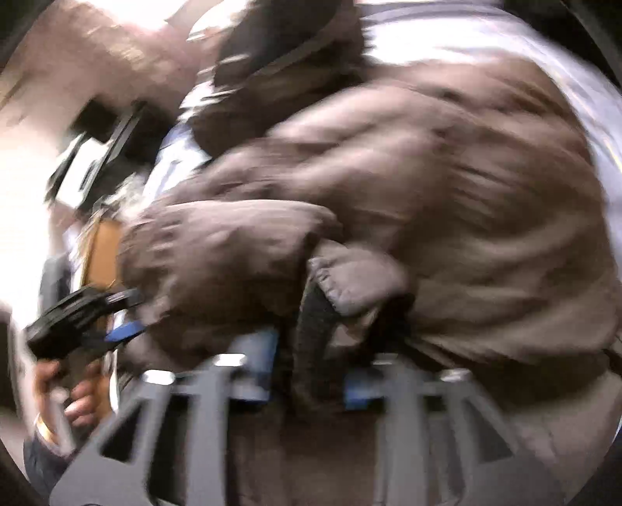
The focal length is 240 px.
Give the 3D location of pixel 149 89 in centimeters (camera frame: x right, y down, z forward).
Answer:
(-107.2, -113.5, 105.9)

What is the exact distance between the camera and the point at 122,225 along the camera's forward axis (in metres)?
1.089

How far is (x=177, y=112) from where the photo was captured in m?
1.311

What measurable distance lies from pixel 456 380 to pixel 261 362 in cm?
7.2

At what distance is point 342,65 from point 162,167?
569mm

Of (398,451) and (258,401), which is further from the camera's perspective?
(258,401)

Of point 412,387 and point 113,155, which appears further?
point 113,155

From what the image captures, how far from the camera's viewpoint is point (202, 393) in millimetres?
62

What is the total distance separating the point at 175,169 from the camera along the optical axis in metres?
0.472

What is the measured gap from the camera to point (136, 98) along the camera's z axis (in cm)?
112.8

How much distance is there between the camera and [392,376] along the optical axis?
73 mm

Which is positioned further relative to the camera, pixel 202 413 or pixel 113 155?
pixel 113 155

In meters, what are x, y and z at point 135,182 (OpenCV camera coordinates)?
(-1.132, -0.488, 1.234)

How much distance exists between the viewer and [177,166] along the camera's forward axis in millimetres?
466

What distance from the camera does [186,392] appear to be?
0.062 metres

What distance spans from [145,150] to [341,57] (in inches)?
74.26
